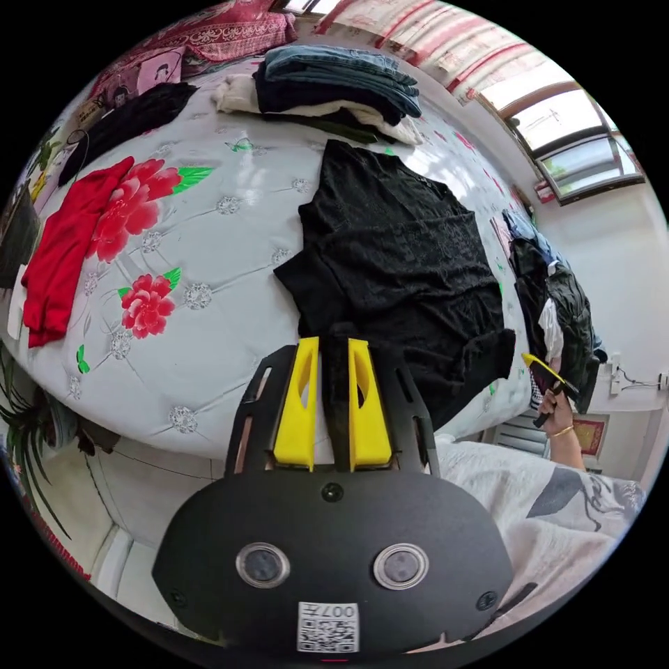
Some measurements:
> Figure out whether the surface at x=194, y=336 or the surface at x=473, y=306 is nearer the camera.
For the surface at x=473, y=306 versus the surface at x=194, y=336, closer to the camera is the surface at x=194, y=336.
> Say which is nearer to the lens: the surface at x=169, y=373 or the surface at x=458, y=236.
In the depth comparison of the surface at x=169, y=373 and the surface at x=458, y=236, the closer one is the surface at x=169, y=373.
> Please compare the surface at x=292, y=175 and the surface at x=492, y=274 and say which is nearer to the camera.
In the depth comparison of the surface at x=292, y=175 and the surface at x=492, y=274, the closer one is the surface at x=292, y=175.
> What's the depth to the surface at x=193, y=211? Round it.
The distance from the camera to the surface at x=193, y=211 is 8 inches.
